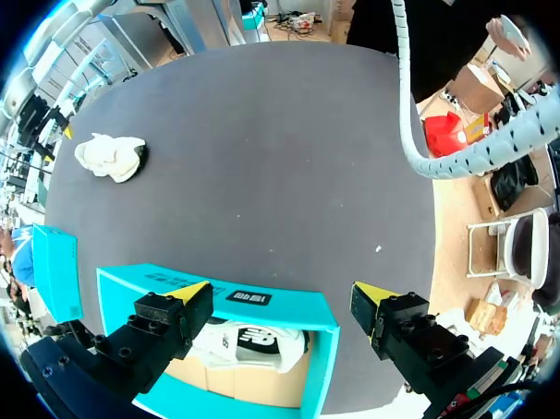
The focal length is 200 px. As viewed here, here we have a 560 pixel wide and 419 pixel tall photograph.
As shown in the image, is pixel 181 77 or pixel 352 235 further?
pixel 181 77

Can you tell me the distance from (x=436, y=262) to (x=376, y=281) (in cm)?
108.9

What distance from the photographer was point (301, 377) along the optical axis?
0.892ft

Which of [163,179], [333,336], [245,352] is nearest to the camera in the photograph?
[333,336]

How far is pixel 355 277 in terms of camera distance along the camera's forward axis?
1.001ft

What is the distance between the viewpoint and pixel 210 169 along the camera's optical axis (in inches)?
14.27

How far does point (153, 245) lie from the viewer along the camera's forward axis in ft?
1.144

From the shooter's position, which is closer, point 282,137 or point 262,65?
point 282,137

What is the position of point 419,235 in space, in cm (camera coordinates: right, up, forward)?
(26.7, -5.0, 30.4)

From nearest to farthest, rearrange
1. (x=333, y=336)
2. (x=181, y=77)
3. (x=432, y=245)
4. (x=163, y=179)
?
(x=333, y=336) → (x=432, y=245) → (x=163, y=179) → (x=181, y=77)

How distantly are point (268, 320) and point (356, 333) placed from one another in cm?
21.9

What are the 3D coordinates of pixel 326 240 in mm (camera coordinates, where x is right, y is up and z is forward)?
(79, -52, 321)

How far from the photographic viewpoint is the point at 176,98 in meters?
0.413

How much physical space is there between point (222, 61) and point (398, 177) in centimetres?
54.5

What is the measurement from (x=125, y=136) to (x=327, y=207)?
592mm

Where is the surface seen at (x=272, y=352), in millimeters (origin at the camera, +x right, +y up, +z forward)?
(-13, -217, 240)

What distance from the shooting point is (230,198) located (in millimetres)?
348

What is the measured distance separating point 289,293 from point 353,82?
0.473 metres

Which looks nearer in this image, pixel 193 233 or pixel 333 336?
pixel 333 336

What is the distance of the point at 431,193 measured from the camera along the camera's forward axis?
1.032ft

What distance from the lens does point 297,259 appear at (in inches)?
12.60

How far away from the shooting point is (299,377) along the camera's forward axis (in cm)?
27.3

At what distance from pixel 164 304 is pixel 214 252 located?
28.1cm
